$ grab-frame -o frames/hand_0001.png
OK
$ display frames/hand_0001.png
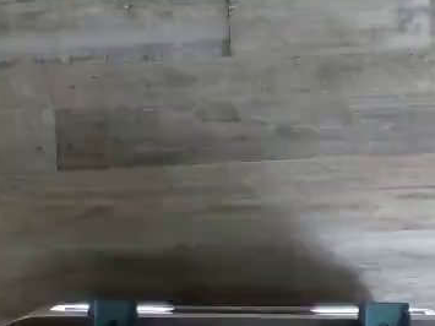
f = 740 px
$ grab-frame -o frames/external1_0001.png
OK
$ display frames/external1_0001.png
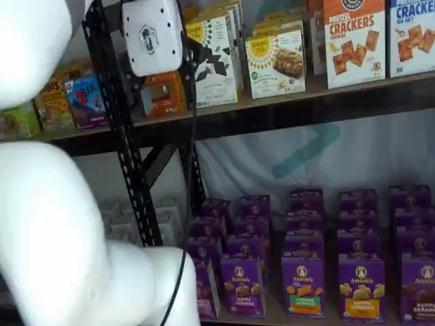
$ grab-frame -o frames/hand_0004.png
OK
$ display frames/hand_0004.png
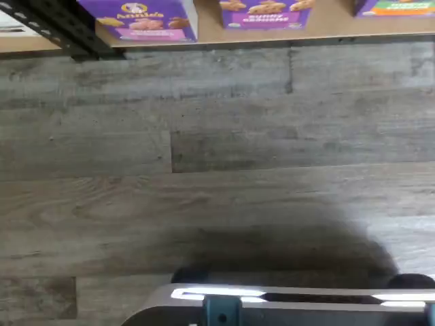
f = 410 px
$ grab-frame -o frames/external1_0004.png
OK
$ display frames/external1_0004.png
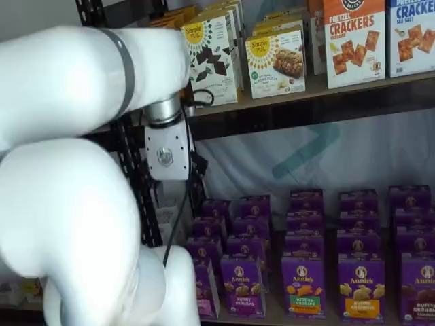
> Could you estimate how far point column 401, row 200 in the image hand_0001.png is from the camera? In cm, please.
It's 99.1 cm away.
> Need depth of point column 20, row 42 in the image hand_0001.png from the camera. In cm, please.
Looks like 100.2 cm.
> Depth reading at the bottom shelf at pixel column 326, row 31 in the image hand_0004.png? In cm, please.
The depth is 71.7 cm.
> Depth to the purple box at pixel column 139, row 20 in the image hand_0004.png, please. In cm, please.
It's 60.8 cm away.
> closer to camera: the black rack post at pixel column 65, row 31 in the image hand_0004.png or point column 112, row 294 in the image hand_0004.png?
That would be the black rack post at pixel column 65, row 31 in the image hand_0004.png.
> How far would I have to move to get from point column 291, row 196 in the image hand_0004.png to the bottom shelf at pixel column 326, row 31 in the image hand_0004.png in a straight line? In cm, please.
Somewhere around 30.5 cm.
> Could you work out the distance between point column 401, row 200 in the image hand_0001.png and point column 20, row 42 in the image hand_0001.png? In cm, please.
My estimate is 55.3 cm.
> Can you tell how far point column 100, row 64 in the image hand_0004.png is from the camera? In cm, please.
About 81.6 cm.
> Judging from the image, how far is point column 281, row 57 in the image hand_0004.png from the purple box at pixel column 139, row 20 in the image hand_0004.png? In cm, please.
I'd say 29.8 cm.
